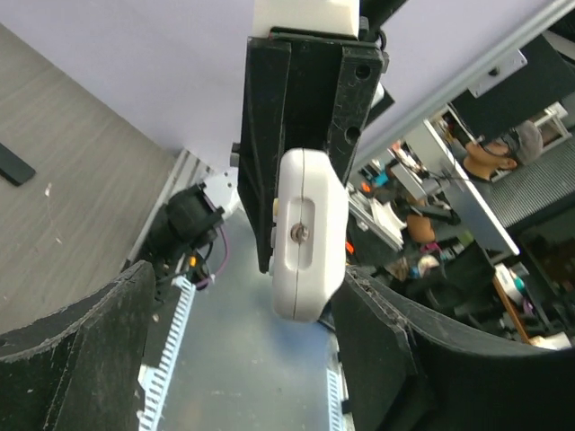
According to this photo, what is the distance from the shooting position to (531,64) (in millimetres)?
868

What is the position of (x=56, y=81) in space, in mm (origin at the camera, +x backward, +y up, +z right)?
(-698, 255, -439)

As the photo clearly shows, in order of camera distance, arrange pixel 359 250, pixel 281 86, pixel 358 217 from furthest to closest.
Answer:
1. pixel 359 250
2. pixel 358 217
3. pixel 281 86

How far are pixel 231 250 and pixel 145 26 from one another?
1.525 feet

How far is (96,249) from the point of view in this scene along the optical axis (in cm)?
56.1

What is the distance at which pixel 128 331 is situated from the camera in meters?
0.10

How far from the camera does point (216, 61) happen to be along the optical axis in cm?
75.3

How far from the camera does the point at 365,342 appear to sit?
0.10 meters

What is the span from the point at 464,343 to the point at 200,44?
2.555 ft

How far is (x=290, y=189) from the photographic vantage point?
10.5 centimetres

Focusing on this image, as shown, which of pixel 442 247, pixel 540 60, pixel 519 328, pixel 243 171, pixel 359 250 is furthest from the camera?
pixel 442 247

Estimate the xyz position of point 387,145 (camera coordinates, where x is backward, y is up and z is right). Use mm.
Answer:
(-842, 148, 210)

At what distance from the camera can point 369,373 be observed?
0.325ft

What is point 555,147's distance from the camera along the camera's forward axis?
4594mm

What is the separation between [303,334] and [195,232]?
15.07 inches

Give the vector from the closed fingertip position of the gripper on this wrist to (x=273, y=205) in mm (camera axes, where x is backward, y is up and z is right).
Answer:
(-47, 24, 8)

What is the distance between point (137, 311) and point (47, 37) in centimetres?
83.3

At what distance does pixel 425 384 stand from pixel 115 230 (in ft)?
2.02

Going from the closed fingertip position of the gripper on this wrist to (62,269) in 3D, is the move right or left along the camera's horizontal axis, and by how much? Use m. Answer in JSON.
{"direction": "left", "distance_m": 0.289}

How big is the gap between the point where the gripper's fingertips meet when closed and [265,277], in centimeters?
70.2

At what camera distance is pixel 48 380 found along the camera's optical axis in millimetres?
60

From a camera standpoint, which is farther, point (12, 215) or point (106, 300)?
point (12, 215)

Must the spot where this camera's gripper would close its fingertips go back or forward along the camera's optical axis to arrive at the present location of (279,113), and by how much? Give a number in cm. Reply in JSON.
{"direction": "forward", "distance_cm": 6.0}

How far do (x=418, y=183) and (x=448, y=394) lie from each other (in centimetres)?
100.4

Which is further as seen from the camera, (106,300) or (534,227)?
(534,227)

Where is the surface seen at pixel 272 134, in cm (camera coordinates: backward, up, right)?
(-21.1, 4.4, -0.8)
